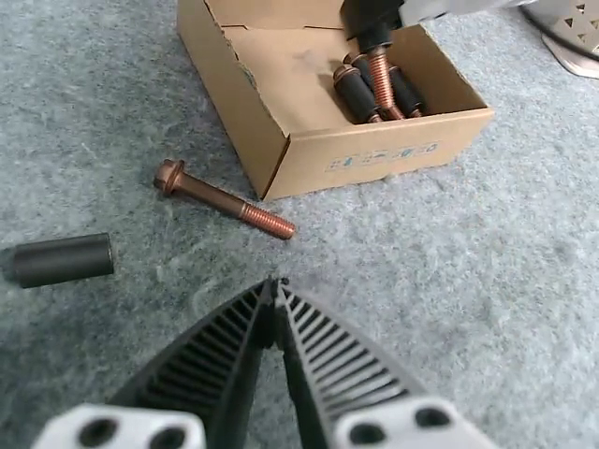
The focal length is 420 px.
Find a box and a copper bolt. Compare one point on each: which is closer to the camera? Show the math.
Box: pixel (265, 55), depth ≈ 30.0 cm
Copper bolt: pixel (171, 180), depth ≈ 20.5 cm
Comparison: 20.5 < 30.0
Closer: copper bolt
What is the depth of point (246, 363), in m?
0.100
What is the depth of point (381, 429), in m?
0.071
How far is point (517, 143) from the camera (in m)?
0.346
